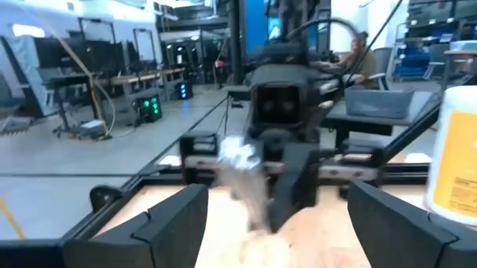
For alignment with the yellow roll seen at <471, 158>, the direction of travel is right.
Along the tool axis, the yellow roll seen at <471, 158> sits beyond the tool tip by 10 inches.
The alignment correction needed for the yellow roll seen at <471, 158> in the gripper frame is 12 inches to the right and 4 inches down.
